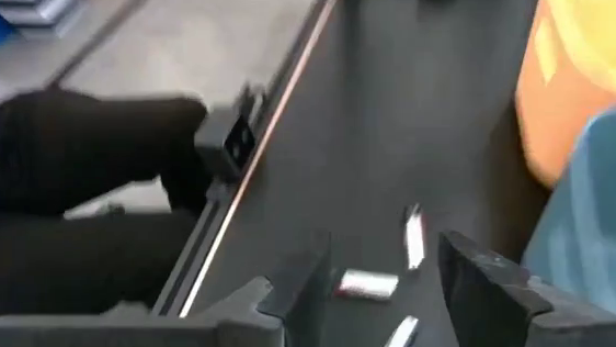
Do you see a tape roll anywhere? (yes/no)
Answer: No.
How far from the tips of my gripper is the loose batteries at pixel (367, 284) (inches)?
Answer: 6.3 inches.
